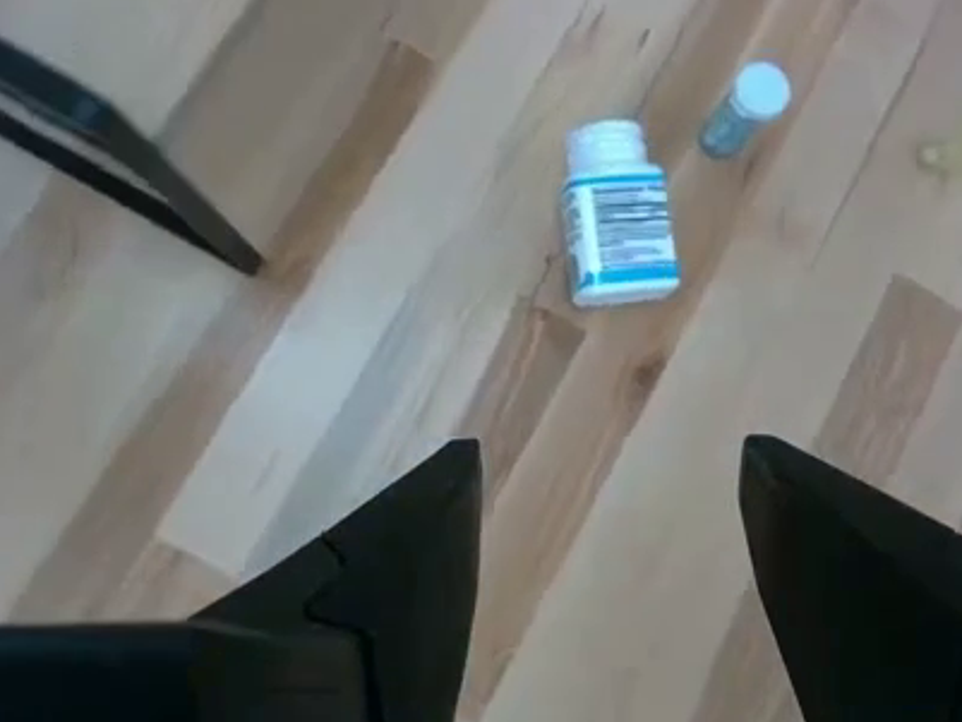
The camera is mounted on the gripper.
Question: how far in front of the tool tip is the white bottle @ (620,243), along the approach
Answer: 263 millimetres

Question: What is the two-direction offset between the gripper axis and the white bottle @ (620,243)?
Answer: 27 millimetres right and 27 millimetres down

